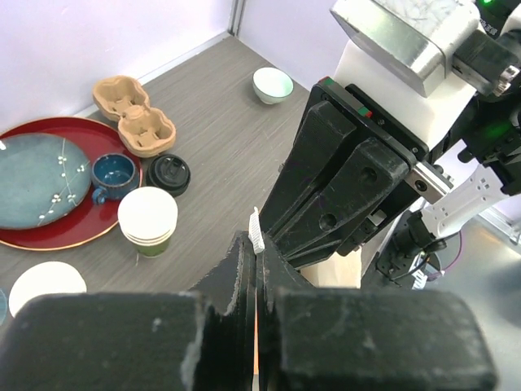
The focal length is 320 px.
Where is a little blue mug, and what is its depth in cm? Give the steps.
Pixel: (115, 175)
Endpoints: (114, 153), (116, 199)
Span in the image = sqrt((116 - 114)^2 + (199 - 153)^2) = 46 px
Actual span: about 9.1 cm
Distance from the camera = focal length * actual span / span in the image = 320 * 9.1 / 46 = 63.3 cm
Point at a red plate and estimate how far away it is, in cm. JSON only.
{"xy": [89, 220], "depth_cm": 60.4}
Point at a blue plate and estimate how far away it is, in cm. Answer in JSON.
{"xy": [44, 169], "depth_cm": 62.4}
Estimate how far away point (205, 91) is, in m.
0.848
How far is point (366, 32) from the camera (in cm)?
10.7
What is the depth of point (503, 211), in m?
0.867
